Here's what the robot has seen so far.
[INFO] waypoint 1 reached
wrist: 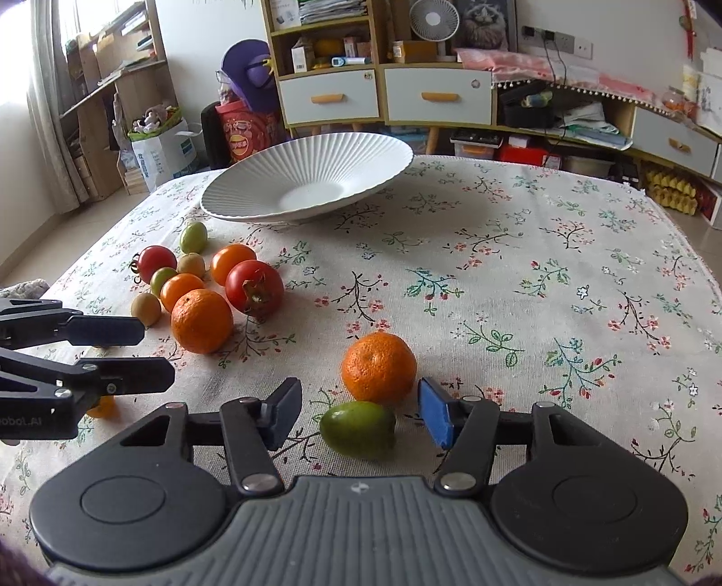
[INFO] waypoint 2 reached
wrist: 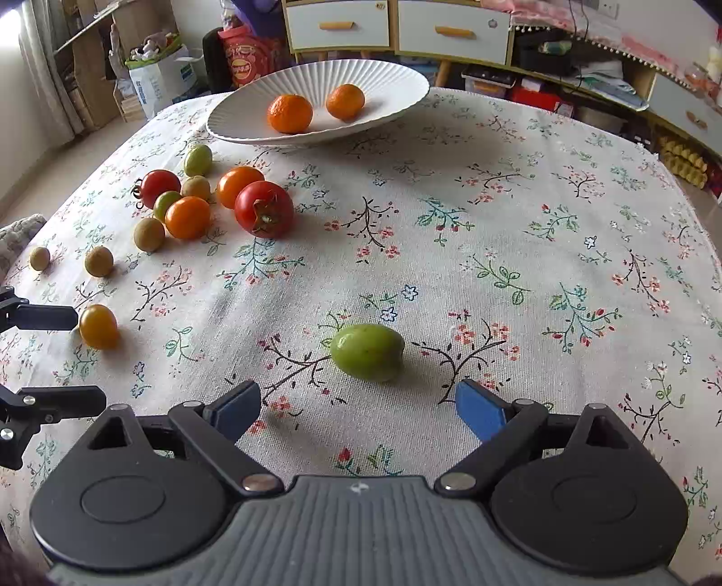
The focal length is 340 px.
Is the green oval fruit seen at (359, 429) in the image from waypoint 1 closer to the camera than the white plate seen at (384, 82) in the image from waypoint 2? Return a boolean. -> True
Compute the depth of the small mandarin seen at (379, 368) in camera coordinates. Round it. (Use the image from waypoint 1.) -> ~15 centimetres
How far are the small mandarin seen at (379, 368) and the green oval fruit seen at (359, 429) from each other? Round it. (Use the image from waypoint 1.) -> ~3 centimetres
